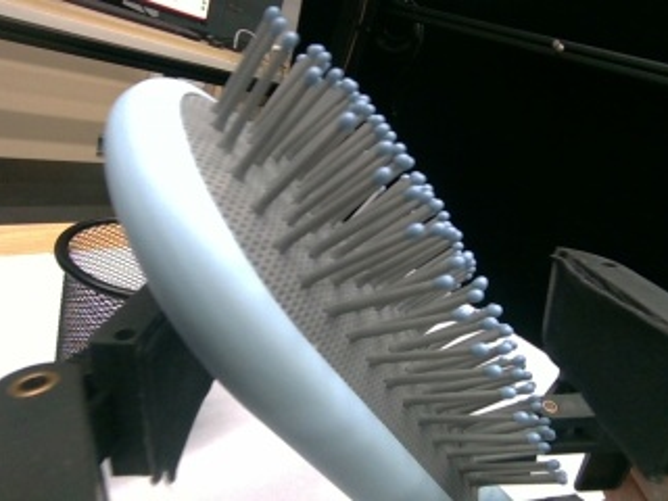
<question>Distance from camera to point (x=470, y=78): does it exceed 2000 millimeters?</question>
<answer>No</answer>
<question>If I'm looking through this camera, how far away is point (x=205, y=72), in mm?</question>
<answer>1157 millimeters</answer>
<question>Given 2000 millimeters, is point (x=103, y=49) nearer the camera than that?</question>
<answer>Yes</answer>
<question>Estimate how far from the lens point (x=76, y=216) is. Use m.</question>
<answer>1.694 meters</answer>
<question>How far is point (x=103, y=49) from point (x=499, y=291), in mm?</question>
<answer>1156 millimeters</answer>
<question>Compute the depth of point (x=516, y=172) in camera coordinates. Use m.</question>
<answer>1.202 meters</answer>
